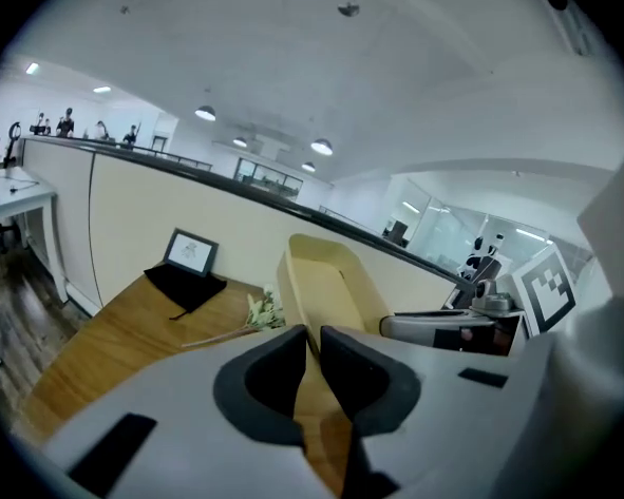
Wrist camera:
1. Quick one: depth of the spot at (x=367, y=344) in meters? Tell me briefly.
Estimated at 0.08 m.
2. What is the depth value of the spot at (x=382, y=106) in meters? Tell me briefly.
2.31 m, roughly.
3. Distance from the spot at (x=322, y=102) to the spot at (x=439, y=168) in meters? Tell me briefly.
roughly 2.87 m
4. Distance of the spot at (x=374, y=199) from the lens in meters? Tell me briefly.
Around 3.36 m.
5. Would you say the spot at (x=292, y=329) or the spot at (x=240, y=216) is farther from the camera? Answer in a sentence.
It would be the spot at (x=240, y=216).
